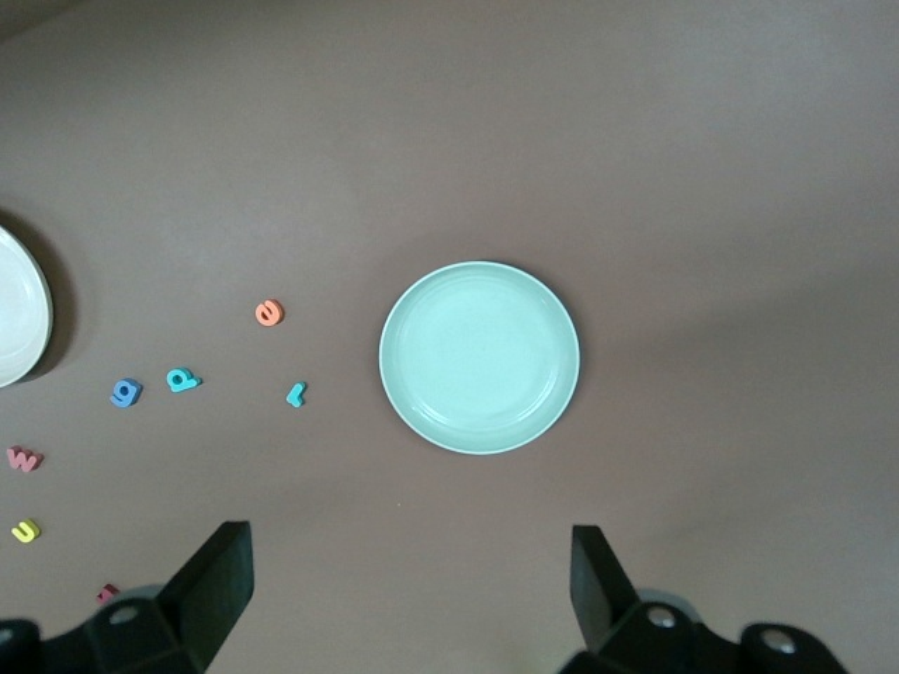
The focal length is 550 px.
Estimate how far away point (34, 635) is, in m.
0.12
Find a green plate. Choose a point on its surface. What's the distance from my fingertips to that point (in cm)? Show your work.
Where the fingertips would meet: at (417, 537), depth ≈ 16.4 cm
Green plate: at (479, 357), depth ≈ 56.2 cm
Ahead = object depth - fingertip depth = 56.2 - 16.4 = 39.8 cm
Right of the fingertips ≈ 3.8 cm
Down from the fingertips ≈ -4.1 cm
Total distance = sqrt(ahead^2 + right^2 + down^2) = sqrt(39.8^2 + 3.8^2 + (-4.1)^2) = 40.2 cm
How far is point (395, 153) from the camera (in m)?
0.53
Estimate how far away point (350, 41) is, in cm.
50.5
